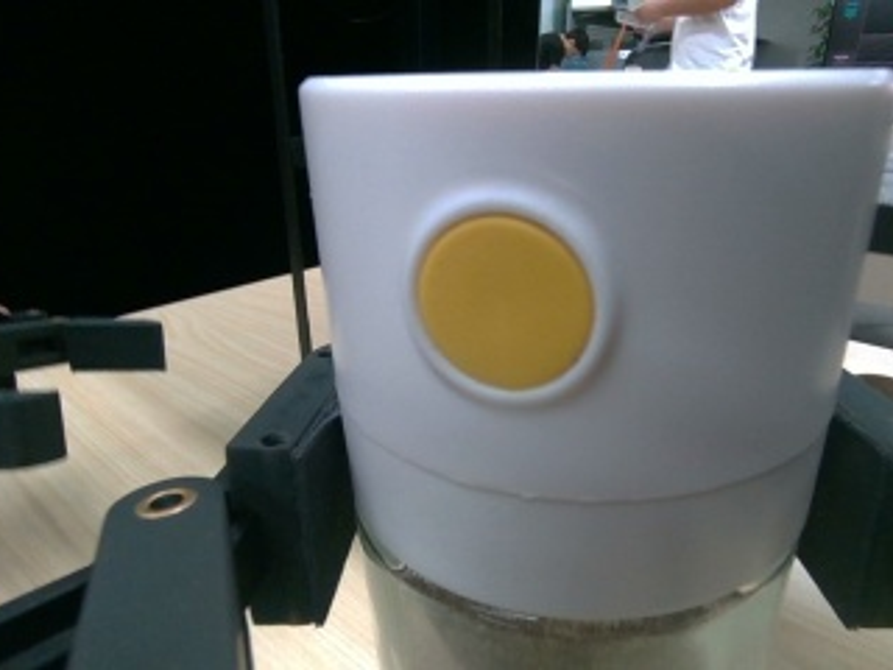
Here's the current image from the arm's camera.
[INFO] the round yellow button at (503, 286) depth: 0.05 m
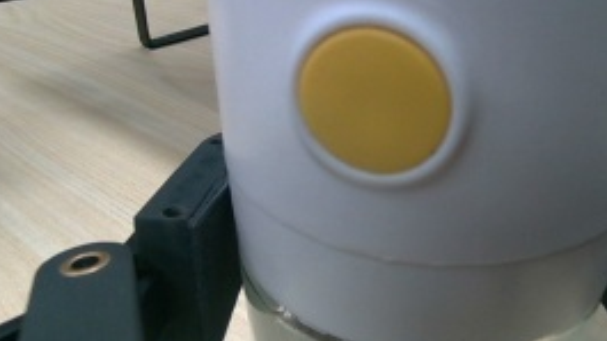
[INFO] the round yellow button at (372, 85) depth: 0.05 m
